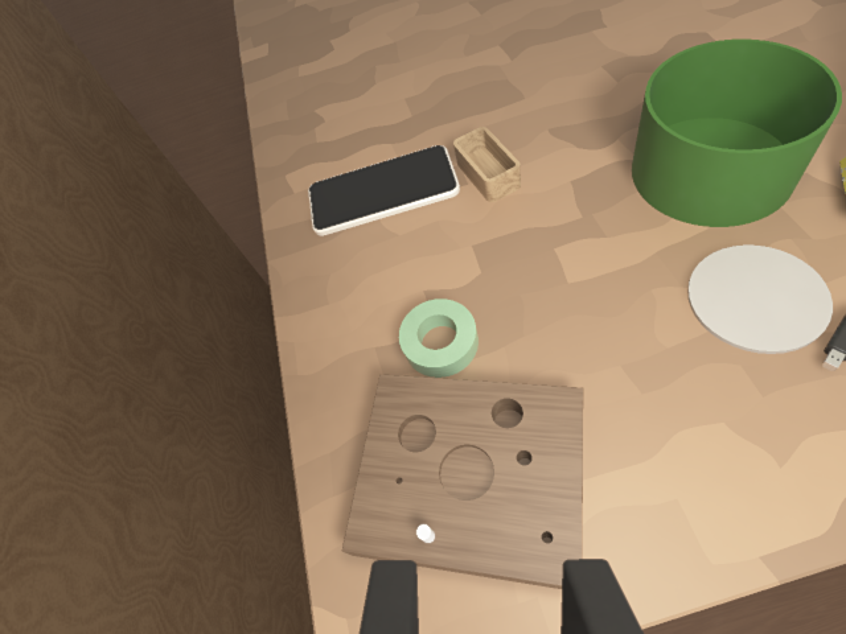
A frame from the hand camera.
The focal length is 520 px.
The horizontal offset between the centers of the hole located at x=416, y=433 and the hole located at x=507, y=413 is 65 mm.
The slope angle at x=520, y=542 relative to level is 0°.
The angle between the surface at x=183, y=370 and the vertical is 0°.
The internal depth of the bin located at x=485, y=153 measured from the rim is 23 mm.
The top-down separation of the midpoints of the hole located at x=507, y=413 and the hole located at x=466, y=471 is 49 mm.
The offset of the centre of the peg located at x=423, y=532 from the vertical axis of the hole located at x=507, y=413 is 96 mm.
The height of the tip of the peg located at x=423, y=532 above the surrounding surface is 15 mm.
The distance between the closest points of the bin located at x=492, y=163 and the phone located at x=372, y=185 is 6 mm.
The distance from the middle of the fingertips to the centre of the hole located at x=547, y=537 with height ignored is 48 mm.
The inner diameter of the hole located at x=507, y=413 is 22 mm.
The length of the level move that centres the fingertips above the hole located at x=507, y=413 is 125 mm.
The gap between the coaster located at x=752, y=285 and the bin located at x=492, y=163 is 172 mm.
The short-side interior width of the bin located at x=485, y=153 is 30 mm.
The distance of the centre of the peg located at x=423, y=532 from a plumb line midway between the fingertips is 72 mm.
